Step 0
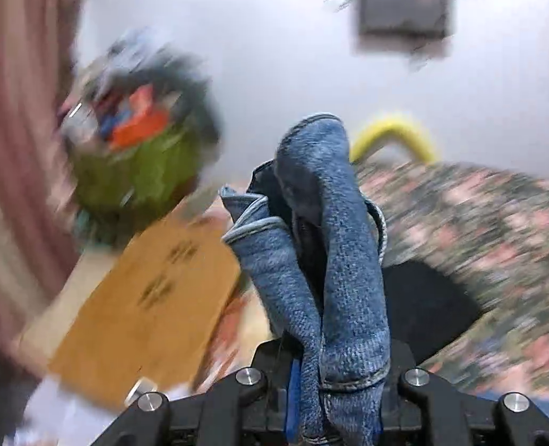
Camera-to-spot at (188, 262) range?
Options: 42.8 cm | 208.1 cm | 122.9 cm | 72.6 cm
72.6 cm
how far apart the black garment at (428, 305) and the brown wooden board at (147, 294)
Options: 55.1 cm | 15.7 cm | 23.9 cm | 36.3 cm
55.1 cm
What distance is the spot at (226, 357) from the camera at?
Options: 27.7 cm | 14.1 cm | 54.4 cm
54.4 cm
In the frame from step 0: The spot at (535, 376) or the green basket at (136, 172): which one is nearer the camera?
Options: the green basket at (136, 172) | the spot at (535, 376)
the spot at (535, 376)
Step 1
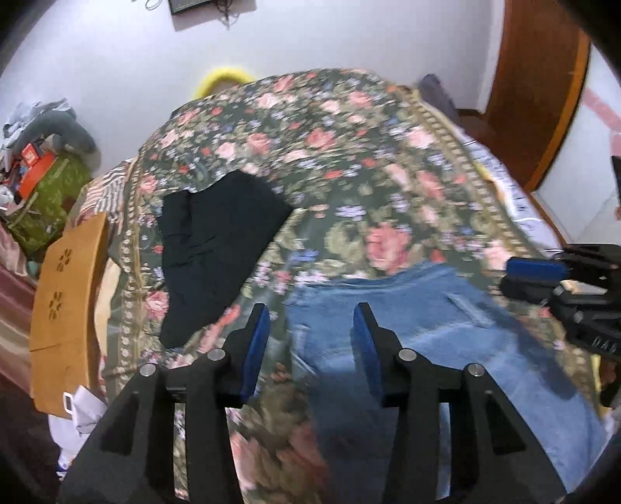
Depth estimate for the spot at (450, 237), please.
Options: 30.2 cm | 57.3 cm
30.2 cm
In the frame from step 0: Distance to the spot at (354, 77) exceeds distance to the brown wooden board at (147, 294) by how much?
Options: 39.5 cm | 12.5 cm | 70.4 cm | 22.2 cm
70.4 cm
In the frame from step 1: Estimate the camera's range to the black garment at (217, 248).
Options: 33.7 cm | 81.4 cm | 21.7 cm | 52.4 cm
33.7 cm
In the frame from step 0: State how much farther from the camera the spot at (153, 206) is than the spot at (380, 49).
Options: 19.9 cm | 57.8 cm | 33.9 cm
19.9 cm
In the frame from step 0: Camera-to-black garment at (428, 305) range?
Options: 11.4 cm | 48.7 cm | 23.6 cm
48.7 cm
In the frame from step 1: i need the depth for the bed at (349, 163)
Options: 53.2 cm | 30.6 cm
30.6 cm
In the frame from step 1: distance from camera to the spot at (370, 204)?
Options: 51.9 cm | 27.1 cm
27.1 cm
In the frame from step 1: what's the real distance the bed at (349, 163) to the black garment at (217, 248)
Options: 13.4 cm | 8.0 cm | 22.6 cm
22.6 cm
